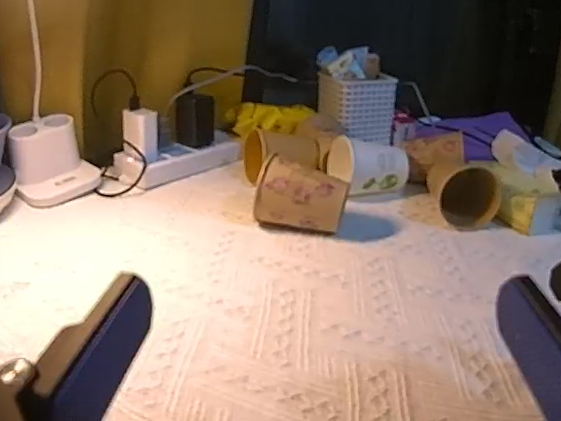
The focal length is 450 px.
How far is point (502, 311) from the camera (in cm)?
11.0
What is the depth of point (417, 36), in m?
1.062
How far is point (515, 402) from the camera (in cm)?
23.9
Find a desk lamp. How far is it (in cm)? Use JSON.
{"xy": [53, 175], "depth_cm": 46.5}
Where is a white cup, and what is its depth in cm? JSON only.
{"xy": [374, 169], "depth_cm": 51.5}
